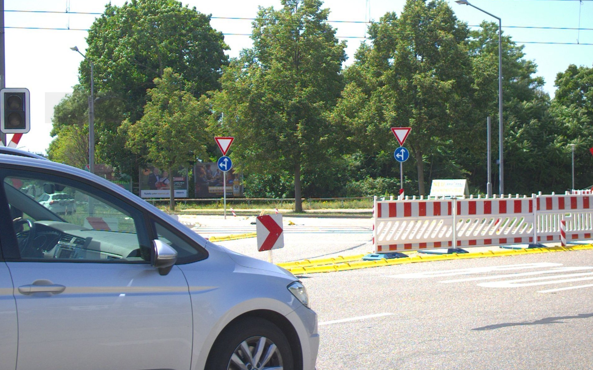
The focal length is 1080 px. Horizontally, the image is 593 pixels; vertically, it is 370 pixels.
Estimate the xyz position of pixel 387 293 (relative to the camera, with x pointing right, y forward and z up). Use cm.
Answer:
(114, 1346, -135)

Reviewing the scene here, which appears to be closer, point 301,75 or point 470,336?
point 470,336

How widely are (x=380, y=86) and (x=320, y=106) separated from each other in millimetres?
3964

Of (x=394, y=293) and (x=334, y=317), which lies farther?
(x=394, y=293)

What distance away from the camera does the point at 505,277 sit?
15624mm

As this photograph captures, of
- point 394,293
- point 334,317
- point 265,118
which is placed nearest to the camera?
point 334,317

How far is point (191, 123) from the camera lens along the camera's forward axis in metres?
65.1

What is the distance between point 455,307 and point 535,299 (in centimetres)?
138

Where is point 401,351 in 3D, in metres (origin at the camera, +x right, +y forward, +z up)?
(0.88, 9.05, -1.39)

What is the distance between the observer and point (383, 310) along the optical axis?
463 inches

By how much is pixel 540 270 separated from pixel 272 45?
4535cm

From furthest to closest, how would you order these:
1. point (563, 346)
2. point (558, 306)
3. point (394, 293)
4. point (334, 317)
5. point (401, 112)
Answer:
1. point (401, 112)
2. point (394, 293)
3. point (558, 306)
4. point (334, 317)
5. point (563, 346)

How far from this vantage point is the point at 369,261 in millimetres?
18205

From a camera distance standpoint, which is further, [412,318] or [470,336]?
[412,318]

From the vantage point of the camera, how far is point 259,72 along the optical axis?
59.0 m

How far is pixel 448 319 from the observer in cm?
1109

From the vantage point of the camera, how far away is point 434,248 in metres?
19.3

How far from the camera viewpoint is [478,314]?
11472 millimetres

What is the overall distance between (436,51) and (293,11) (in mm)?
10410

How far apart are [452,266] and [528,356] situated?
28.0 ft

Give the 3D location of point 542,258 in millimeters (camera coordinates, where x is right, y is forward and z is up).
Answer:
(4413, 19275, -1303)

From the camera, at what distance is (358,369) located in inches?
321

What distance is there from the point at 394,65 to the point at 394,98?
355 centimetres
